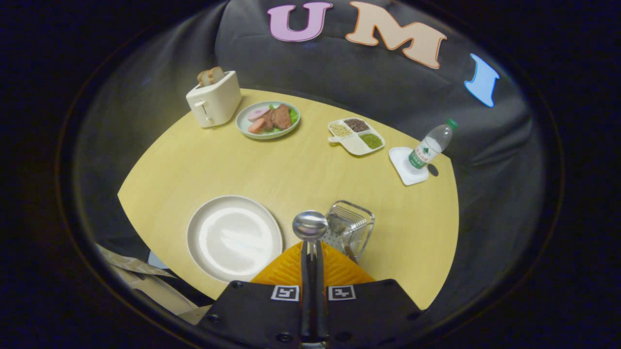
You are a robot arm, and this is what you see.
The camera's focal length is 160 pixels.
1. What's the range from the camera to the surface at x=233, y=272, in cm?
23.5
2. What's the range from the camera to the surface at x=277, y=188, in cm?
36.1
3. What's the range from the camera to the surface at x=327, y=182, in cm?
38.2
4. What's the range from the camera to the surface at x=217, y=130, in cm?
44.3
5. What's the range from the camera to the surface at x=347, y=242, in cm?
29.2
6. What's the range from the camera to the surface at x=239, y=124, in cm?
44.0
